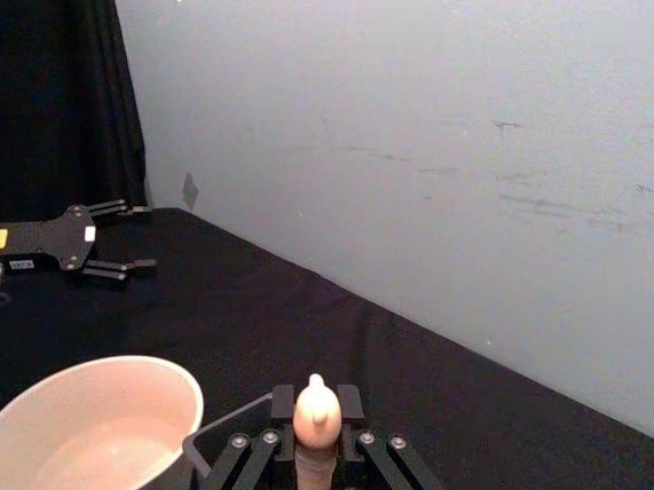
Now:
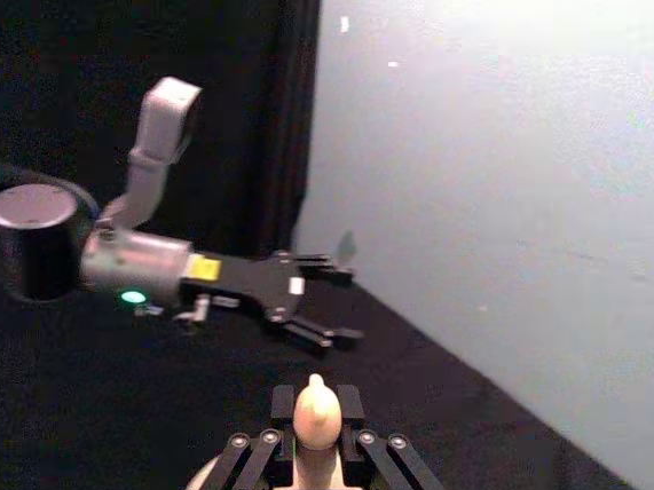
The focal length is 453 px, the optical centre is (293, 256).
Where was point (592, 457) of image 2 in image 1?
[395, 310]
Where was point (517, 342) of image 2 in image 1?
[329, 235]
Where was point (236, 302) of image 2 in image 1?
[32, 262]
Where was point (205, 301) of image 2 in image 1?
out of view
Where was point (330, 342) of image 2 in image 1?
[125, 275]
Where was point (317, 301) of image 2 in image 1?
[167, 246]
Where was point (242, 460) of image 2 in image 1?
on the gripper
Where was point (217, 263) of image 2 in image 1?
[5, 232]
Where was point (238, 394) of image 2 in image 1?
[82, 346]
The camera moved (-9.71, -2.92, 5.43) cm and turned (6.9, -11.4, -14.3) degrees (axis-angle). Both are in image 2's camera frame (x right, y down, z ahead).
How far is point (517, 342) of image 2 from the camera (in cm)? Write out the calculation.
Same point in image 1: (329, 235)
Lens distortion: small
With the camera's turn undone = (329, 235) rotated by (-6.9, 11.4, 14.3) degrees = (419, 311)
Shift in x = 419 - 517 = -98 px
Pixels from centre = 419 - 293 = 126 px
Depth = (focal length × move right - pixels from centre × move ahead) / shift = (453 × (-9.71) - 126 × 5.43) / (-98) = (-4398.63 - 684.18) / (-98) = -5082.81 / (-98) = 51.9 cm
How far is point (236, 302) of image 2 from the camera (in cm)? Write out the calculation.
Same point in image 1: (32, 262)
Lens distortion: small
With the camera's turn undone = (32, 262) rotated by (-6.9, 11.4, 14.3) degrees = (140, 265)
Shift in x = 140 - 236 = -96 px
Pixels from centre = 140 - 293 = -153 px
Depth = (focal length × move right - pixels from centre × move ahead) / shift = (453 × (-9.71) - (-153) × 5.43) / (-96) = (-4398.63 - (-830.79)) / (-96) = -3567.84 / (-96) = 37.2 cm
